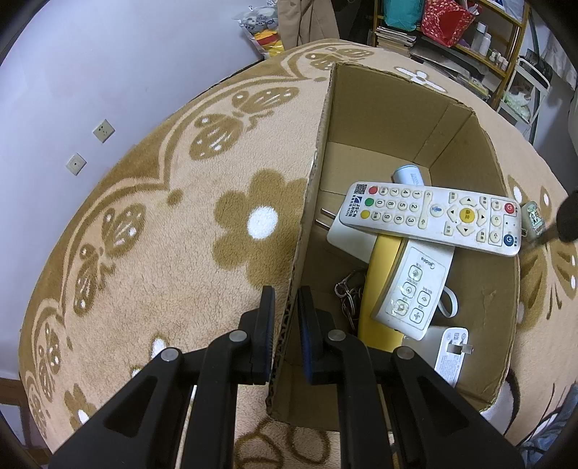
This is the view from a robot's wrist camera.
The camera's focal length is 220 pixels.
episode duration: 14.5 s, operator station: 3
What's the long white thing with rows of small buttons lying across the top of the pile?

a remote control

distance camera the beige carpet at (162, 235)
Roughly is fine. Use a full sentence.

The camera depth at the beige carpet at (162, 235) is 23 cm.

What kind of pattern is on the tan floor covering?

It has brown flower shapes with white centers and curving vine-like bands.

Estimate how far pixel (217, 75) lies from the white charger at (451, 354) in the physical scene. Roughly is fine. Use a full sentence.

The actual distance between the white charger at (451, 354) and pixel (217, 75) is close to 133 cm.

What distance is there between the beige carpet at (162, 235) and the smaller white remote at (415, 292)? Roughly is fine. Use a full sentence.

From the beige carpet at (162, 235) to the smaller white remote at (415, 292) it is 26 cm.

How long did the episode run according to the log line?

The episode ran for 14.5 s.

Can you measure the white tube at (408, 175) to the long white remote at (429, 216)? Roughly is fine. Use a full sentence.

The distance from the white tube at (408, 175) to the long white remote at (429, 216) is 9 cm.

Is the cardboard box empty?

No, there are several items in it.

